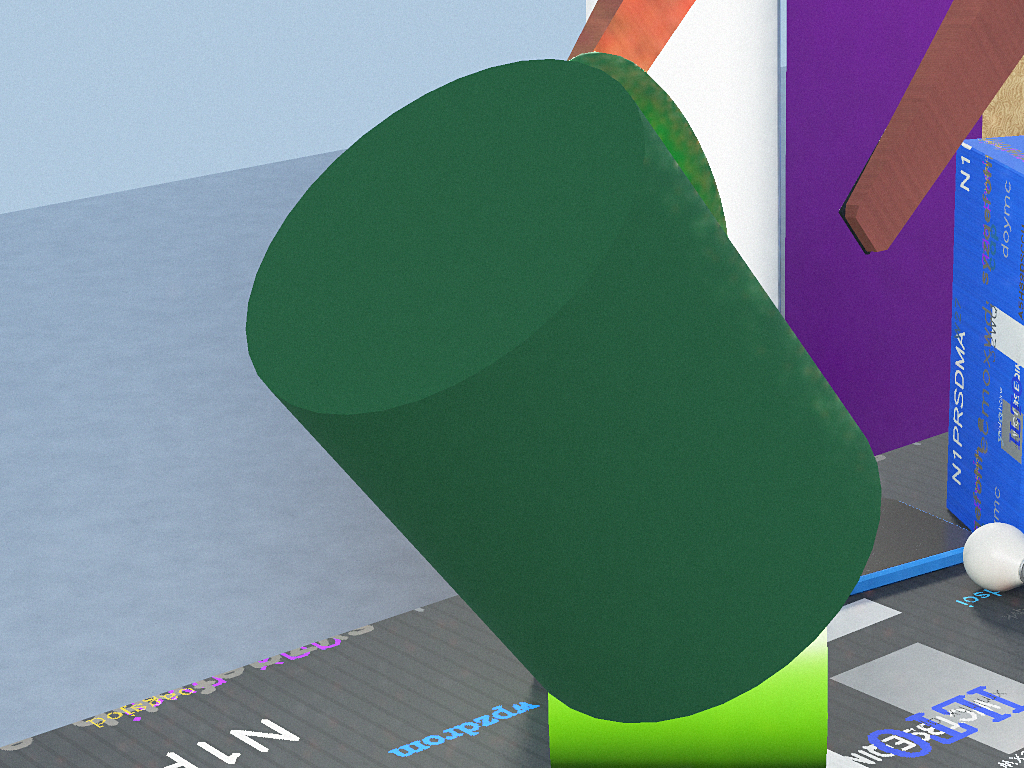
the mug seen at (571, 386) depth value: 0.36 meters
deeper of pixel (871, 502) and pixel (607, 322): pixel (871, 502)
pixel (756, 18) depth from viewpoint: 0.73 meters
depth reading for pixel (754, 385): 0.38 meters
Euclidean the mug seen at (571, 386)–pixel (39, 677): 2.93 meters
pixel (39, 677) camera distance: 3.20 meters
lens-to-pixel (742, 761) distance: 0.74 meters
Distance (pixel (742, 761), pixel (607, 322)): 0.41 meters
